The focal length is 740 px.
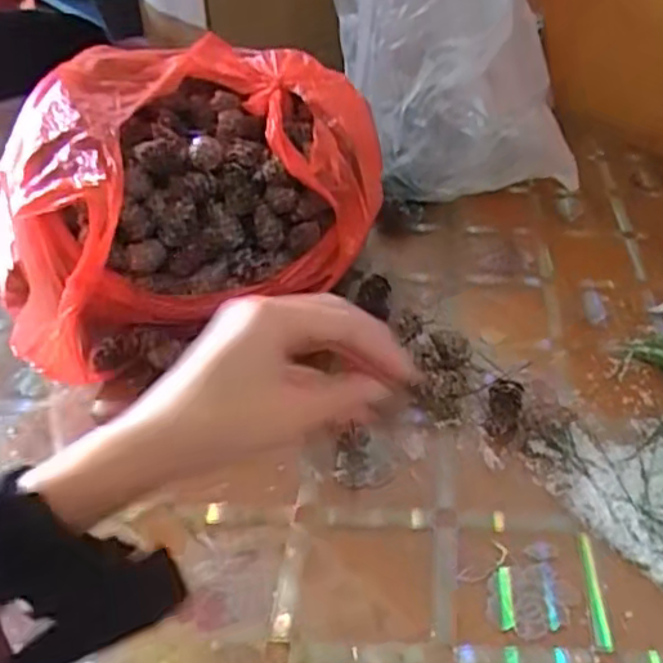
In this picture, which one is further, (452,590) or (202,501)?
(202,501)

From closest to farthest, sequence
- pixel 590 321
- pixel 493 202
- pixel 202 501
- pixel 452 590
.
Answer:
pixel 452 590 < pixel 202 501 < pixel 590 321 < pixel 493 202

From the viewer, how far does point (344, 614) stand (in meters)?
0.39

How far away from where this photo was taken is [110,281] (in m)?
0.51

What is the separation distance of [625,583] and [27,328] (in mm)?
395

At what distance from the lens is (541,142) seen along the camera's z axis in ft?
2.19

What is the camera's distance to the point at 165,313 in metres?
0.52

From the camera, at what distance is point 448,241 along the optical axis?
66.3cm

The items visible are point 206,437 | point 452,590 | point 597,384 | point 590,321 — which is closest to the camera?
point 206,437

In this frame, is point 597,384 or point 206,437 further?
point 597,384

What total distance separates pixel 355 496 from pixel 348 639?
0.09m

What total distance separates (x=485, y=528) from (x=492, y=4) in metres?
0.44

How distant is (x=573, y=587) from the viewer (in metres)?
0.40

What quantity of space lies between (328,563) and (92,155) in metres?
0.30

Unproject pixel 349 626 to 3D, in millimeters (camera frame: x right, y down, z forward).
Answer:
(10, 151, 389)

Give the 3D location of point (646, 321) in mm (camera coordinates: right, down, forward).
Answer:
(252, -8, 571)

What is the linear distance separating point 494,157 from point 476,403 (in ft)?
0.89

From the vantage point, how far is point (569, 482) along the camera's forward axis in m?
0.45

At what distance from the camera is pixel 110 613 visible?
0.32 m

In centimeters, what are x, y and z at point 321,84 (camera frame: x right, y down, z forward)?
(-0.7, -18.1, 53.4)

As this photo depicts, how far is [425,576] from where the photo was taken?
410 millimetres

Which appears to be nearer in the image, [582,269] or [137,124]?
[137,124]

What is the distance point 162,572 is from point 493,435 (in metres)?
0.24
